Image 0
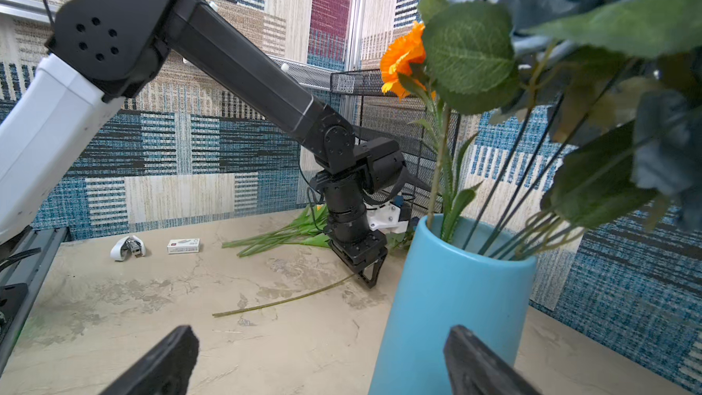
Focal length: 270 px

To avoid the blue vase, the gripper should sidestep left.
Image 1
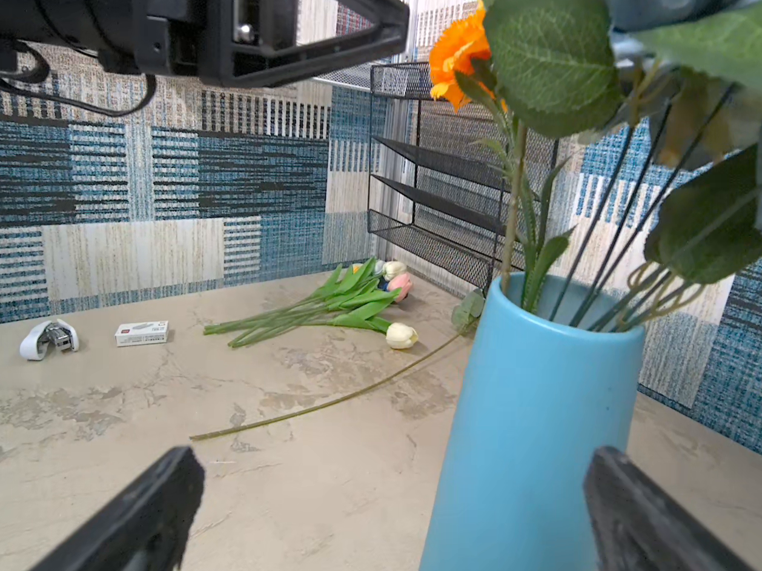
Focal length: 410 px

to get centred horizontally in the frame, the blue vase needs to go left.
